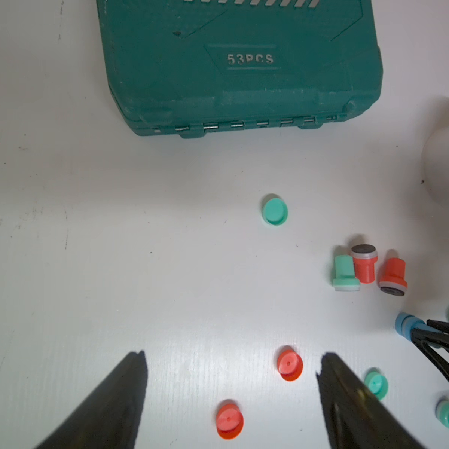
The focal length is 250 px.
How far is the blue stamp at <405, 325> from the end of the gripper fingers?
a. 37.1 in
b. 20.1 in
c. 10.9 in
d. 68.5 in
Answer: c. 10.9 in
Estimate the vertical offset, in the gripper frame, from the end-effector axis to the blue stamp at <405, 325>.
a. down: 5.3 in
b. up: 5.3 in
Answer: a. down: 5.3 in
